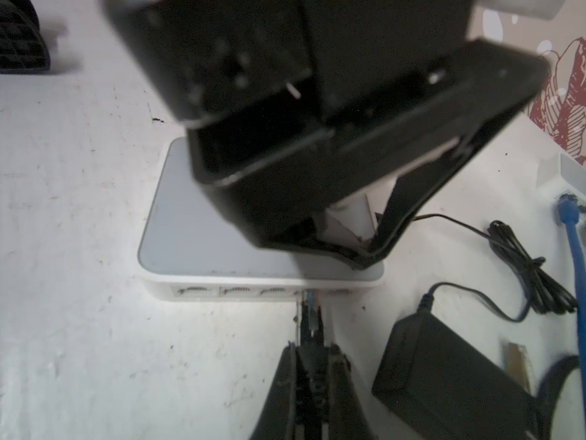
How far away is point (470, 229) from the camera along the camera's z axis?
17.3cm

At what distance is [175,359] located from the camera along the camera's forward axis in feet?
0.312

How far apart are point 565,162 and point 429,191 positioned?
310mm

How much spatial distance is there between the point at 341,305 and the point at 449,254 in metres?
0.090

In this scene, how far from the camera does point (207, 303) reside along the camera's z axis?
107 millimetres

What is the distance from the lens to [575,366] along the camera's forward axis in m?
0.133

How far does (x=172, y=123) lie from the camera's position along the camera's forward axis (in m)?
0.154

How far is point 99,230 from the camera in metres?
0.112

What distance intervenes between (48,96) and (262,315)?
15.7 cm

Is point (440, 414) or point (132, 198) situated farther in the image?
point (132, 198)

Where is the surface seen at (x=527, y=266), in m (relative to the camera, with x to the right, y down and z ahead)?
(0.155, 0.029, 0.152)

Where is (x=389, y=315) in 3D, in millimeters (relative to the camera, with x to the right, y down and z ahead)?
(50, 46, 125)

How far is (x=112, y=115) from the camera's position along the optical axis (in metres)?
0.146

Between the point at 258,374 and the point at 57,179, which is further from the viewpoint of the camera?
the point at 57,179

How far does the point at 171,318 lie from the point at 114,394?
0.025m

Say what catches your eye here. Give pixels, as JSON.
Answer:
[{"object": "black cable plug", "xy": [311, 310]}]

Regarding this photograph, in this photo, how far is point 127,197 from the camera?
0.403 feet

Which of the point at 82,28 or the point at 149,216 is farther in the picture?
the point at 82,28
